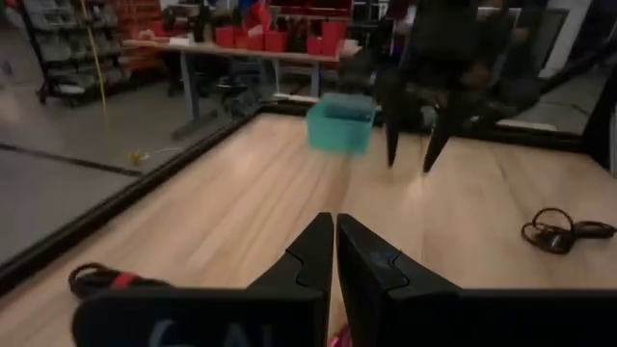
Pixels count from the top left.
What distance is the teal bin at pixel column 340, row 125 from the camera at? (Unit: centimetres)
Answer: around 59 cm
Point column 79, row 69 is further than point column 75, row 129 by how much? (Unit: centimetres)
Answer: around 68 cm
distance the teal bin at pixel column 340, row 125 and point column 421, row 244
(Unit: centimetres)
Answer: around 28 cm
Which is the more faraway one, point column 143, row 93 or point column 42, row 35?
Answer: point column 143, row 93
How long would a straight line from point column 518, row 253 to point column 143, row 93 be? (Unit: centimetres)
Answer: around 440 cm
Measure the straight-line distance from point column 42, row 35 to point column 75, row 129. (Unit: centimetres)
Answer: around 126 cm
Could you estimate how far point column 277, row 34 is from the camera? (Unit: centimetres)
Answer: around 221 cm
